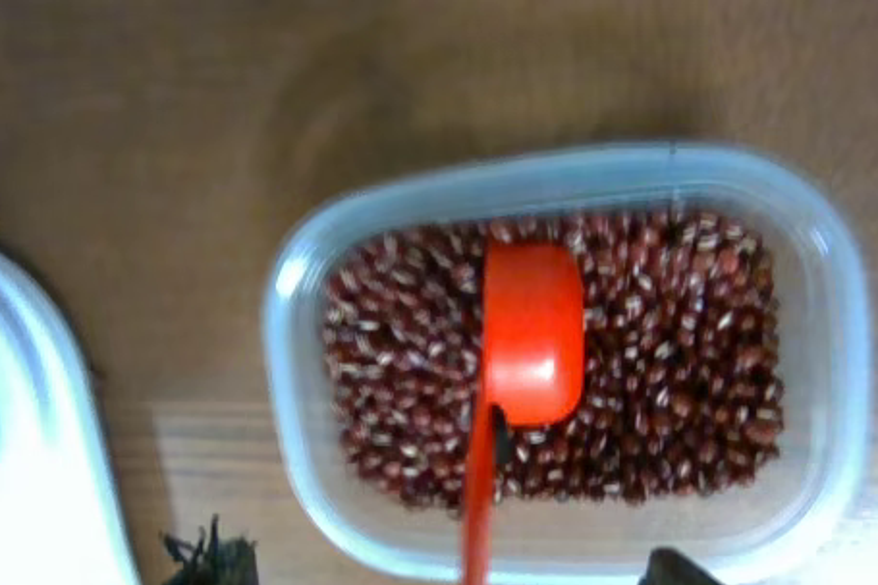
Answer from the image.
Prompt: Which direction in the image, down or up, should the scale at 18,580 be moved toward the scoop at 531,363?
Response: up

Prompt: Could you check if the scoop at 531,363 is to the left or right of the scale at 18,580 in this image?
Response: right

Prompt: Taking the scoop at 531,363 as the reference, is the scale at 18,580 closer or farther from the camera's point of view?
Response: farther

